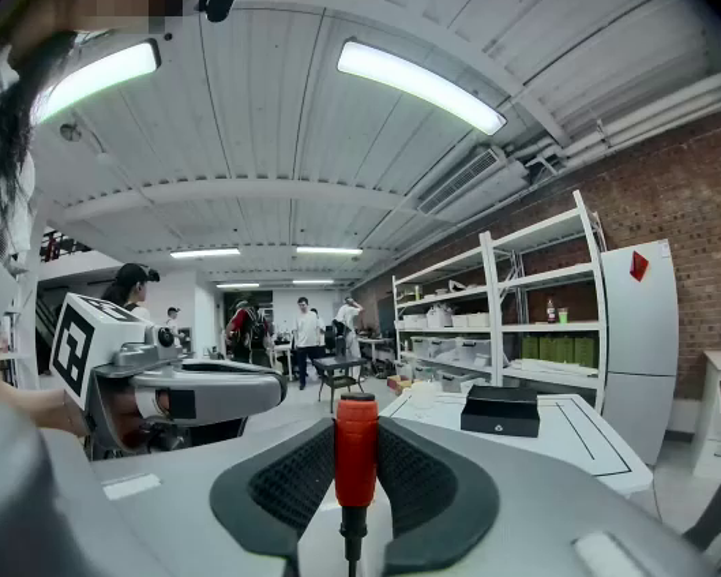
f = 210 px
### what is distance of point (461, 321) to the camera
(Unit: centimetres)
Depth: 228.6 centimetres.

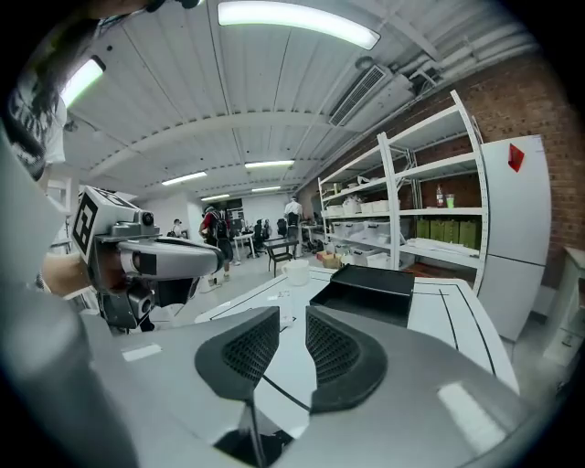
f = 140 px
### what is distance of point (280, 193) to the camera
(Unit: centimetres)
Depth: 566.3 centimetres.

